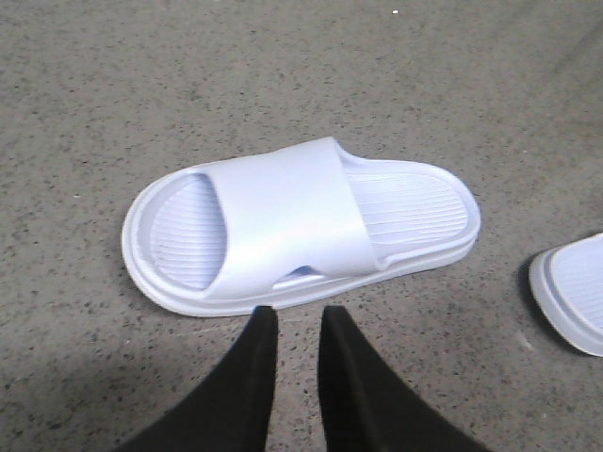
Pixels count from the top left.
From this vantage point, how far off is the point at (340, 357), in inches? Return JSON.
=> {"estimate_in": 3.5}
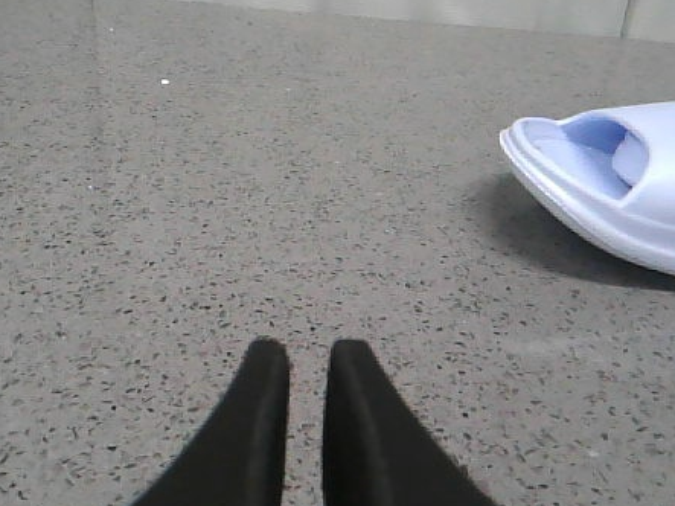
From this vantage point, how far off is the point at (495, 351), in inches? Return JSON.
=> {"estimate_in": 10.0}
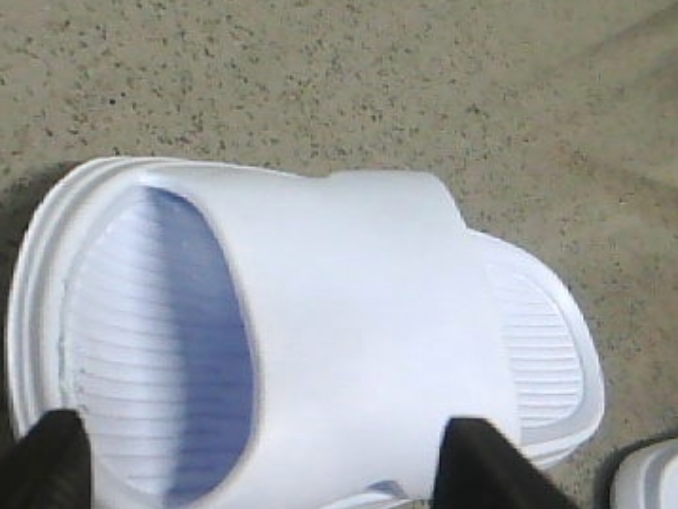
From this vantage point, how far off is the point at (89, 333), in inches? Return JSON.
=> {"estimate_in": 7.8}
